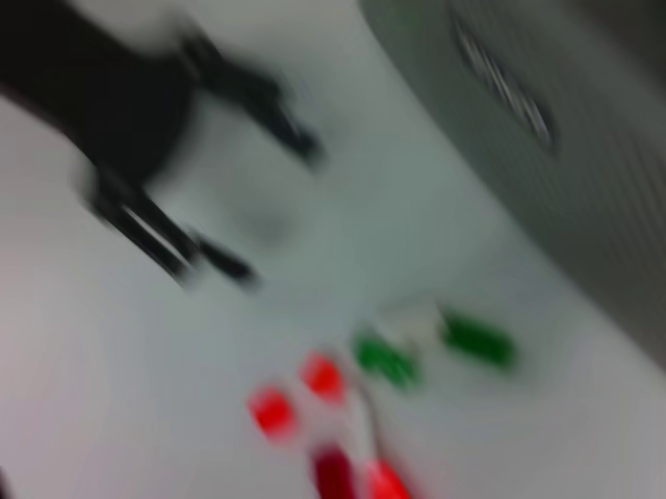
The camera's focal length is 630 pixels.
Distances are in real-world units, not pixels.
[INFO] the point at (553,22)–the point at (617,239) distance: 8.9 cm
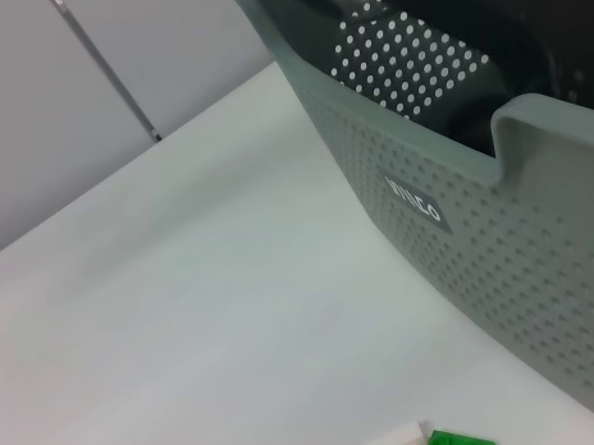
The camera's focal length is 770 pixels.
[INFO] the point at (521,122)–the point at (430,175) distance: 10.4 cm
